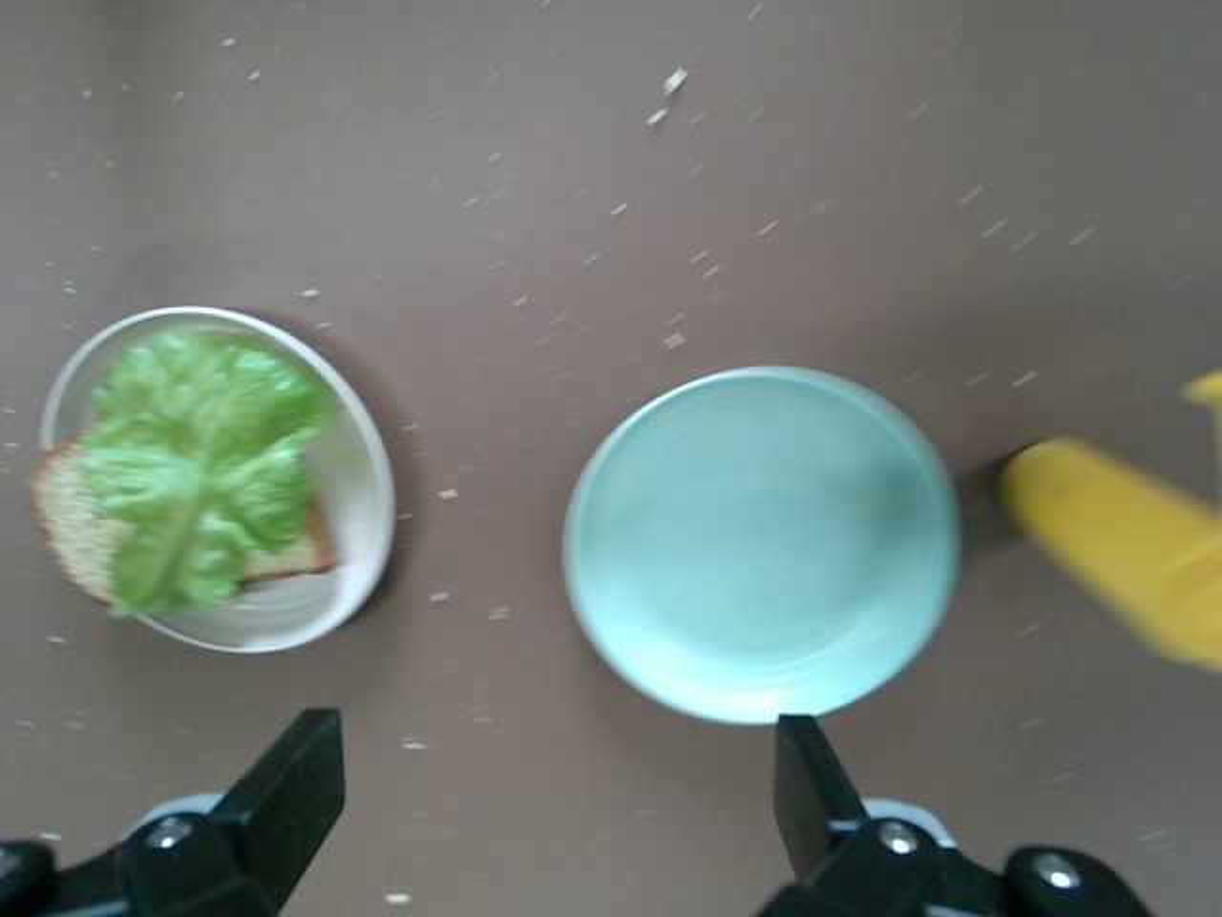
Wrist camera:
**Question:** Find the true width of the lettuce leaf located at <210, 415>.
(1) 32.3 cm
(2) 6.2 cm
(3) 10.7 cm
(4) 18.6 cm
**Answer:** 3

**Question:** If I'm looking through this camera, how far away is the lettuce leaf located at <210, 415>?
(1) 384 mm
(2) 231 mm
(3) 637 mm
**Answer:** 1

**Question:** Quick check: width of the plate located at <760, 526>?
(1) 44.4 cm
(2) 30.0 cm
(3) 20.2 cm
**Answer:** 3

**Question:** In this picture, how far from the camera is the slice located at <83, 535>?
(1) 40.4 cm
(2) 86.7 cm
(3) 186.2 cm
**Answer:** 1

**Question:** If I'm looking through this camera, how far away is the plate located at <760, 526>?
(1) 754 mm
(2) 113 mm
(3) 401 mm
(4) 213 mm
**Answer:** 3

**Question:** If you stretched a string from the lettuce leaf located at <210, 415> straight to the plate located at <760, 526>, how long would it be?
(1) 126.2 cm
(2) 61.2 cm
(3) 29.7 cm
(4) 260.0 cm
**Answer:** 3

